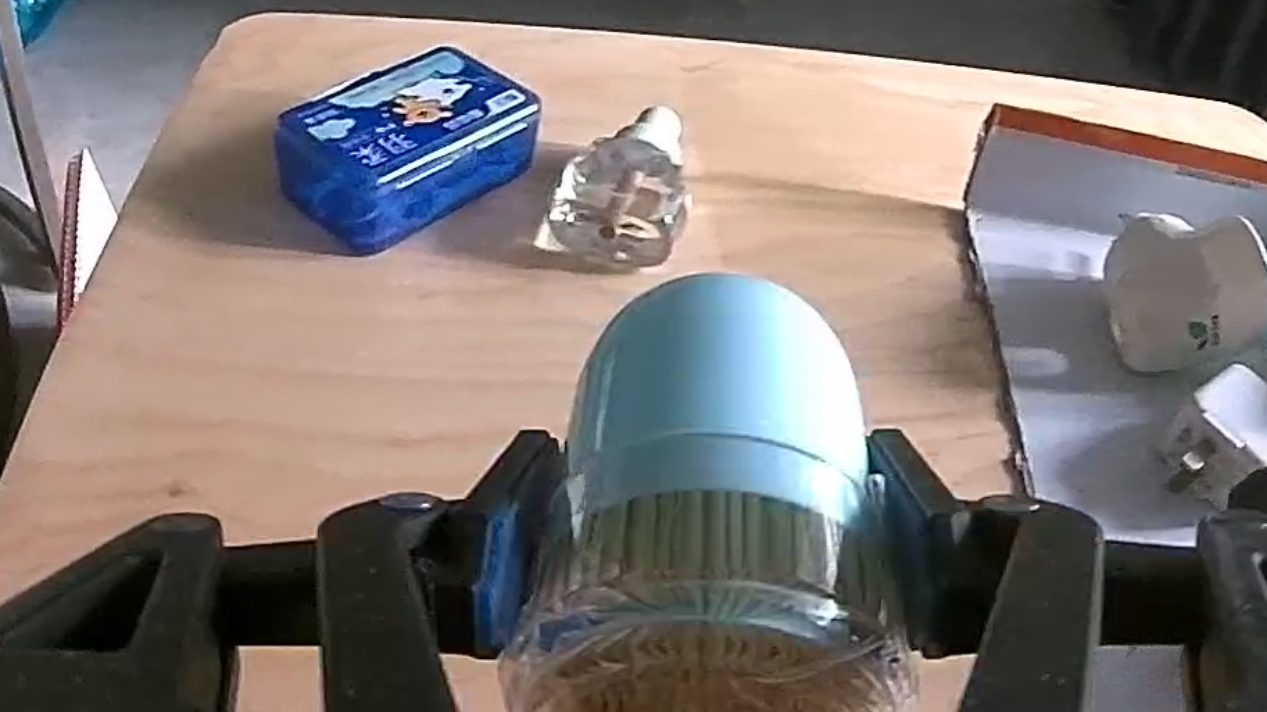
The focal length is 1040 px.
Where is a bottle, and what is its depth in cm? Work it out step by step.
Position in the image: (621, 200)
Edges: (567, 165), (688, 206)
Span in the image = √((688 - 567)² + (206 - 165)²) = 128 px
Physical span ≈ 4.4 cm
Distance = focal length · physical span / span in the image = 1040 · 4.4 / 128 = 35.8 cm
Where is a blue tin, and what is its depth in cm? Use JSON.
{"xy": [421, 138], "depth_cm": 34.0}
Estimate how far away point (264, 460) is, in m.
0.263
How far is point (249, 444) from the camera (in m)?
0.266
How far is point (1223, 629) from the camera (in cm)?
7.5
